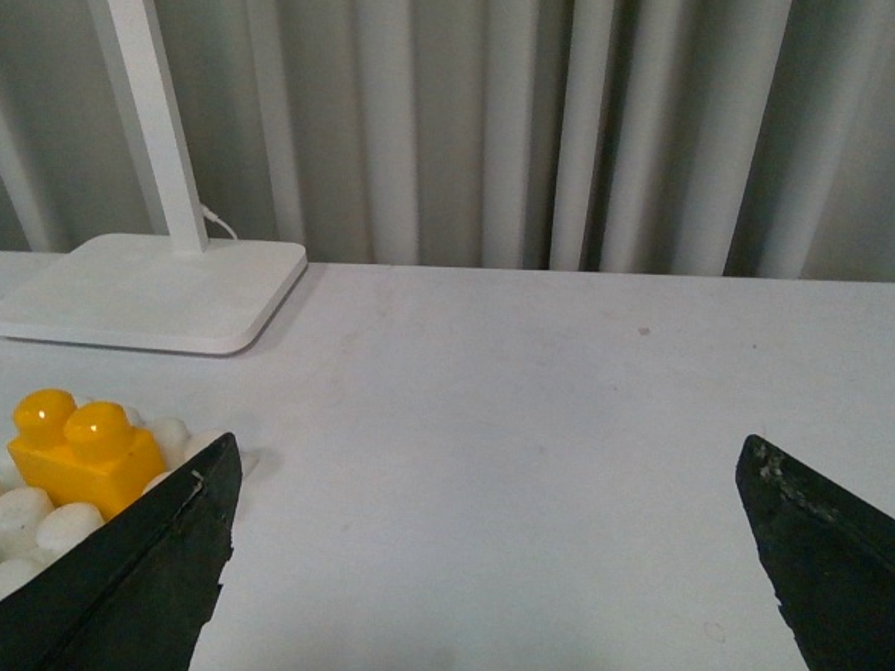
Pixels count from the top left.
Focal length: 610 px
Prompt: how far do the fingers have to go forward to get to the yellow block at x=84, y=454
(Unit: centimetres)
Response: 11.9 cm.

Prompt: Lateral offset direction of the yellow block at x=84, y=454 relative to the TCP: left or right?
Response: Left.

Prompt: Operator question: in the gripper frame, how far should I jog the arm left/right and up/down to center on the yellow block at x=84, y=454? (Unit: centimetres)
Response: 15.7 cm to the left, 11.4 cm down.

